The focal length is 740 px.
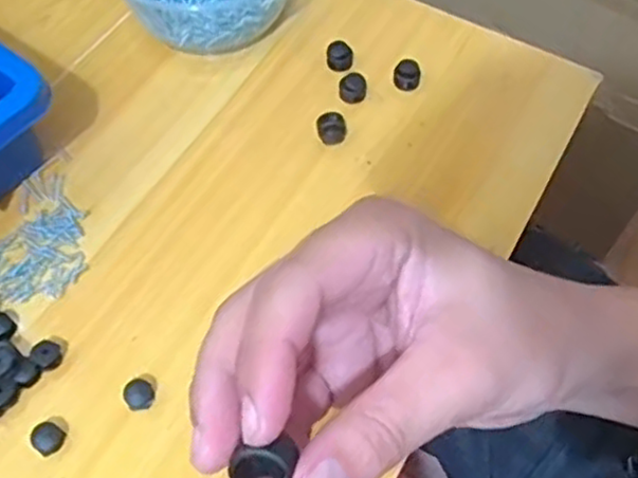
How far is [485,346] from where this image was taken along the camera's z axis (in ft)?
0.671

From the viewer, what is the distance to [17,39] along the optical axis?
500mm

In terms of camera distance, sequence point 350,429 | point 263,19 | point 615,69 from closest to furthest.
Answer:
point 350,429 < point 263,19 < point 615,69

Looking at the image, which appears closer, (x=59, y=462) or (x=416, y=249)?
(x=416, y=249)

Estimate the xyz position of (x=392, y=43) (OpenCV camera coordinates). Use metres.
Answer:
(0.048, -0.129, 0.488)

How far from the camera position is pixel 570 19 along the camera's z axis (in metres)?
0.753

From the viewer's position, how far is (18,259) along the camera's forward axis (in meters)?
0.407

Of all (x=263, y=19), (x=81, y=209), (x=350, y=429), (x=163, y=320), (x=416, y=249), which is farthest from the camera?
(x=263, y=19)

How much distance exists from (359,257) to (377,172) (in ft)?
0.763

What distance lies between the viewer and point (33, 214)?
0.424 m

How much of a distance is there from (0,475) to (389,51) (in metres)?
0.329

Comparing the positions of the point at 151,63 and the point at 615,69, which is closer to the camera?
the point at 151,63

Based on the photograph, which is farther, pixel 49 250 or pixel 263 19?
pixel 263 19

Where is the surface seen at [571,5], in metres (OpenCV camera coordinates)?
(0.257, -0.237, 0.744)

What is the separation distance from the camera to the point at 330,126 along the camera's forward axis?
44.0 cm

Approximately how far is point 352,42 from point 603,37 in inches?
14.95

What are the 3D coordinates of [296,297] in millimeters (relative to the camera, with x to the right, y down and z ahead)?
(-6, 16, 198)

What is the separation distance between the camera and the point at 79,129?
1.501ft

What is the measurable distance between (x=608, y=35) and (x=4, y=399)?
2.127 feet

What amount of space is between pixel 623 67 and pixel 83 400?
0.632m

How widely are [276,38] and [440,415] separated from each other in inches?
13.76

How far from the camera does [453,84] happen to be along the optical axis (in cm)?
47.7

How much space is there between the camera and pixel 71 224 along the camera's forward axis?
0.419 metres
